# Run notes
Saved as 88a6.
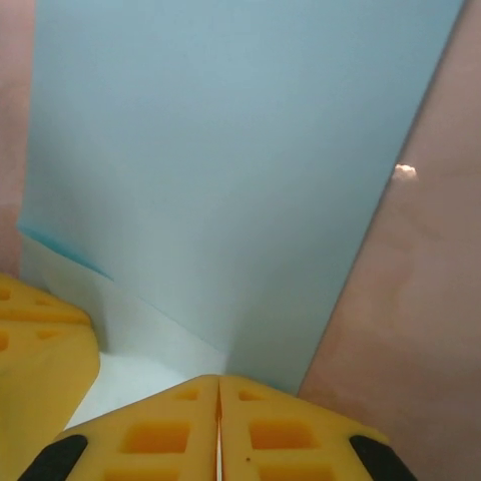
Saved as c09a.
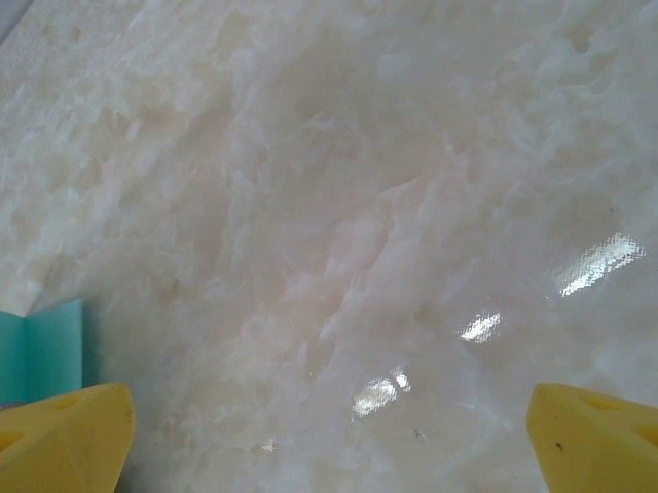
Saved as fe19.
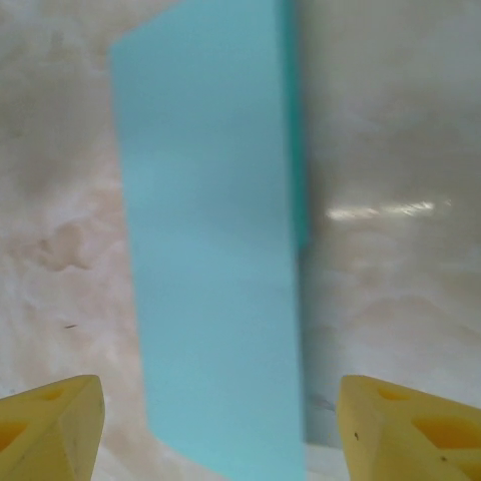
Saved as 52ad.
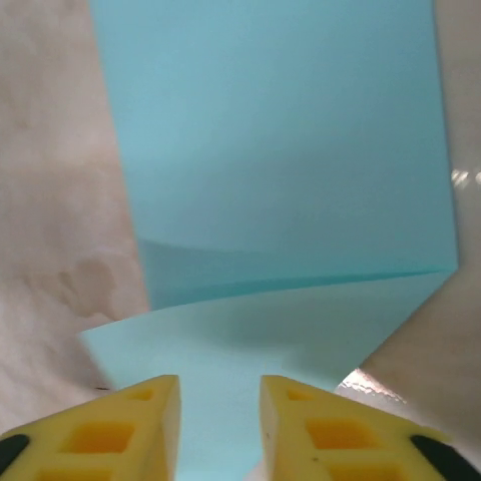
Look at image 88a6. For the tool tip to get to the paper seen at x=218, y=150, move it 0.1 cm to the left, 5.4 cm up and 1.4 cm forward.
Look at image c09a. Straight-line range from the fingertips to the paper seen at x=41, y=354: 30.3 cm.
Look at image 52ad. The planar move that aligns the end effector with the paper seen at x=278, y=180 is 1.5 cm to the right and 4.3 cm up.
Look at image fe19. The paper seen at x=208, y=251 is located 8.5 cm from the end effector's fingertips.
